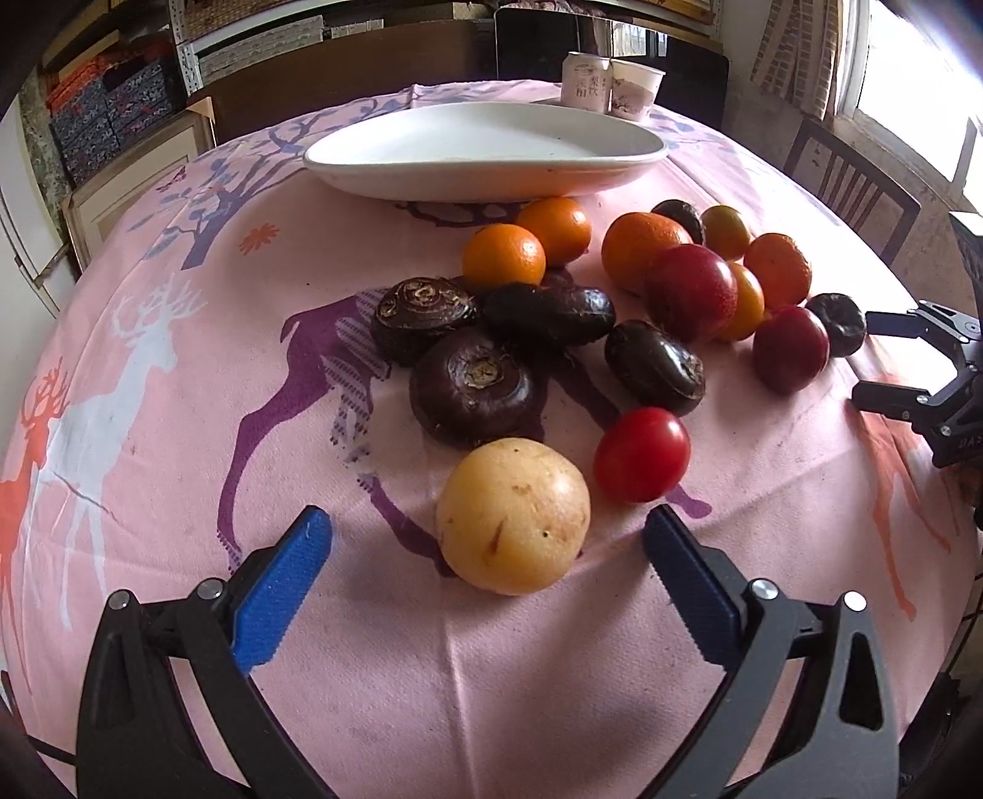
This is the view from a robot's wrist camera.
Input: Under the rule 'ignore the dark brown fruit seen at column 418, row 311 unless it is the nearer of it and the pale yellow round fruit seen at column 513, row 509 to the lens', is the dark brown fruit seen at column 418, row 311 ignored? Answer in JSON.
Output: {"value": "yes"}
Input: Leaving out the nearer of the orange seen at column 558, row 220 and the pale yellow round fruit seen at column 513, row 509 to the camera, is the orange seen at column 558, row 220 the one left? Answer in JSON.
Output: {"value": "yes"}
